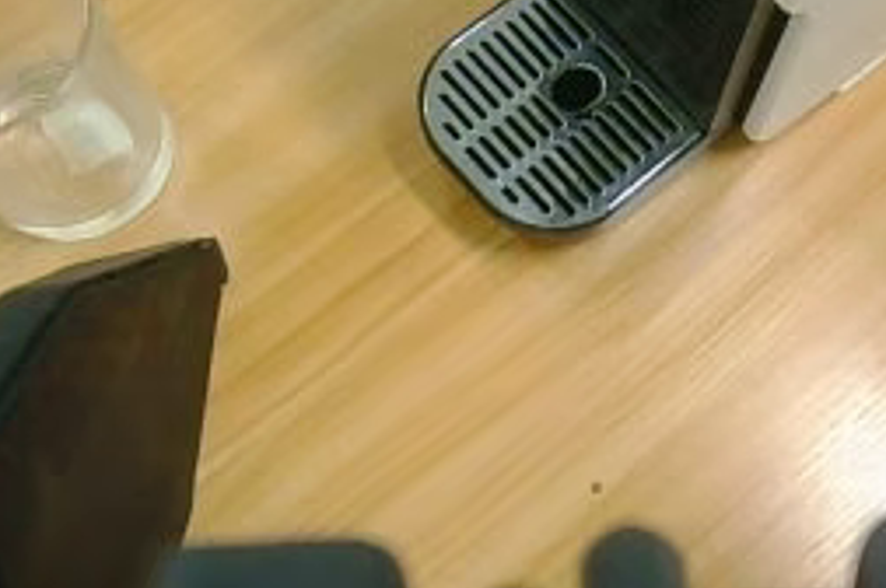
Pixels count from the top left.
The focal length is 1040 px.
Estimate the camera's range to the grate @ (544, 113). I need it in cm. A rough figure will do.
36 centimeters

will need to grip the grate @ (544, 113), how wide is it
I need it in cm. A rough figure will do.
8 centimeters

